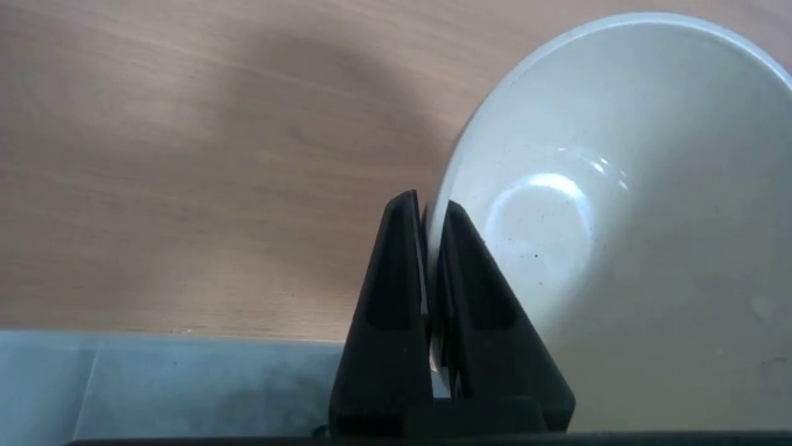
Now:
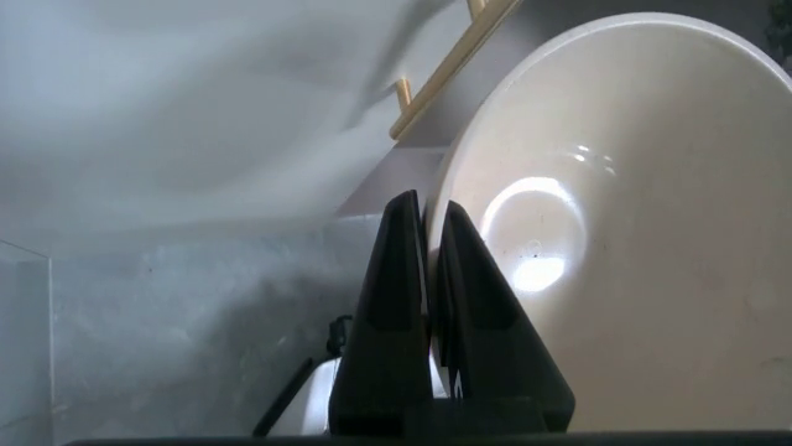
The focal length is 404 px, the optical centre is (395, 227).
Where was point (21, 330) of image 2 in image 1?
[54, 408]
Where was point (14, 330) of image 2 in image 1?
[50, 409]
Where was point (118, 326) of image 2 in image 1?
[129, 410]
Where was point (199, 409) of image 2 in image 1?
out of view
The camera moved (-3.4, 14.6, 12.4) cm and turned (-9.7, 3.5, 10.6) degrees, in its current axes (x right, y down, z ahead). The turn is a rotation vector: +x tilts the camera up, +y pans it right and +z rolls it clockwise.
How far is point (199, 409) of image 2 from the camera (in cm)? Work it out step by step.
Same point in image 1: out of view, so can't triangulate
Depth by eye ≈ 68.7 cm
